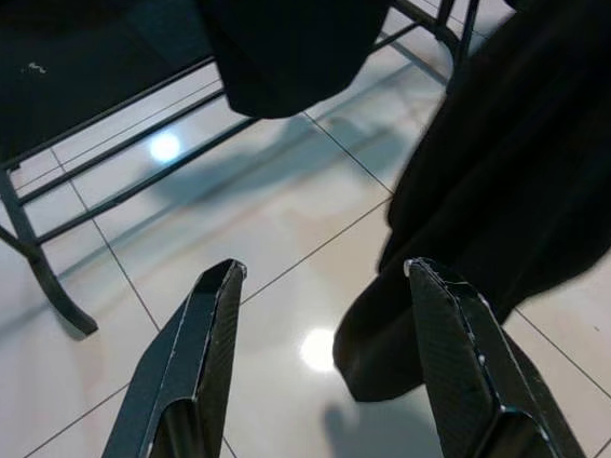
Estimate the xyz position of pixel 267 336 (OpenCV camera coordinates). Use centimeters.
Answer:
(-6.8, 18.9, 77.3)

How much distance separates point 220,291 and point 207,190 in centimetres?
85.1

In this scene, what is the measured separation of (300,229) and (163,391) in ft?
2.634

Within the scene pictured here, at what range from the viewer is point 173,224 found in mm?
878

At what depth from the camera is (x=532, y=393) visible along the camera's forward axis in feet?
0.229

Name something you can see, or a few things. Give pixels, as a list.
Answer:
- garment (505, 176)

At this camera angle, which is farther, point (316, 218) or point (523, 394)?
point (316, 218)

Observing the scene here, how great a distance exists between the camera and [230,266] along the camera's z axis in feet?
0.333

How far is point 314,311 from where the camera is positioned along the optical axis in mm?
794

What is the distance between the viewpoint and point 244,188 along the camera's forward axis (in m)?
0.917

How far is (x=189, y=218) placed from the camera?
2.901 ft

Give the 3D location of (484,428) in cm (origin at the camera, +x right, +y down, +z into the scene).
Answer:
(2.8, 3.2, 7.1)

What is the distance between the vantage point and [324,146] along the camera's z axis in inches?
38.14

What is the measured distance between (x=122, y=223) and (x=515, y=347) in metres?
0.902

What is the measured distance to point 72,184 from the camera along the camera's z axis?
92.0cm

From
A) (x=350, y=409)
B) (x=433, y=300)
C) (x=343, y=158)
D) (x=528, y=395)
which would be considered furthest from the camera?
(x=343, y=158)

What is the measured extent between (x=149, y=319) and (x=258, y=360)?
21.4 centimetres

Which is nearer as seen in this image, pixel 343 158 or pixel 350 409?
pixel 350 409
